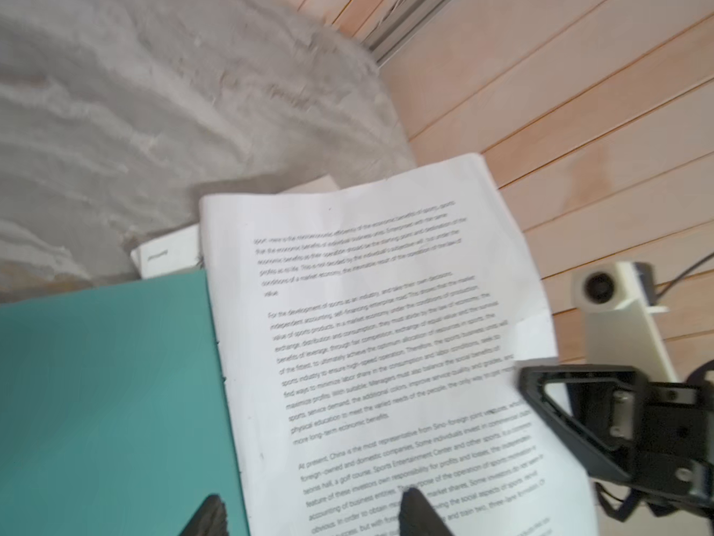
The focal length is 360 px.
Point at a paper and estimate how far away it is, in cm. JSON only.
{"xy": [382, 315], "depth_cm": 23.3}
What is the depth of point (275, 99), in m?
0.318
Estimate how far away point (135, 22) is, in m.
0.234
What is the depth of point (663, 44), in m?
0.394
